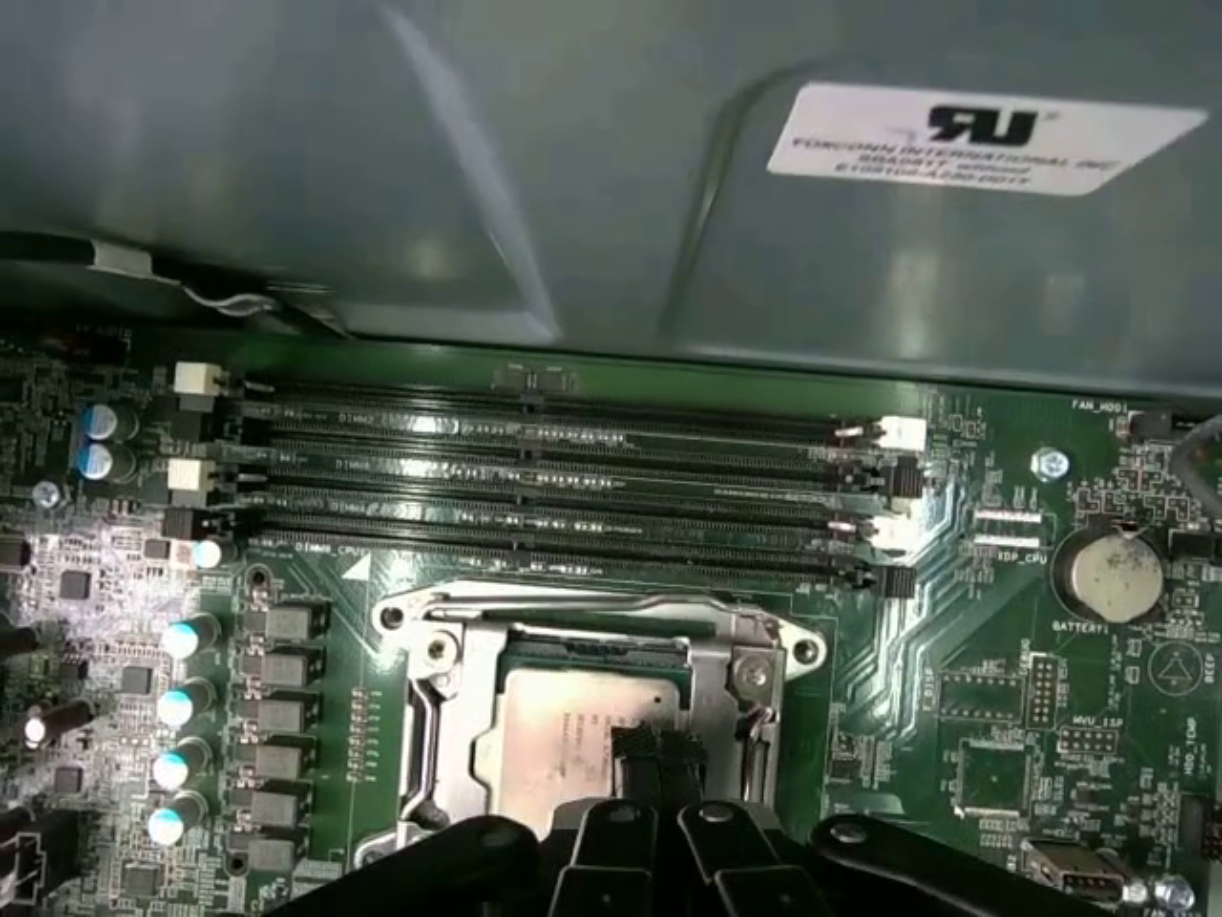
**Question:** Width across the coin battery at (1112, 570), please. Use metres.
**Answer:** 0.020 m.

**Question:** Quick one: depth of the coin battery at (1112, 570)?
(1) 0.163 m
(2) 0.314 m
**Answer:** 1

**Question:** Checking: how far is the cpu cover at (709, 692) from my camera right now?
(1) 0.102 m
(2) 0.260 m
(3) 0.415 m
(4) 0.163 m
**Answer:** 4

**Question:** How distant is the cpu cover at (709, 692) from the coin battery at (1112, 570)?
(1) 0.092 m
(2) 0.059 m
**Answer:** 1

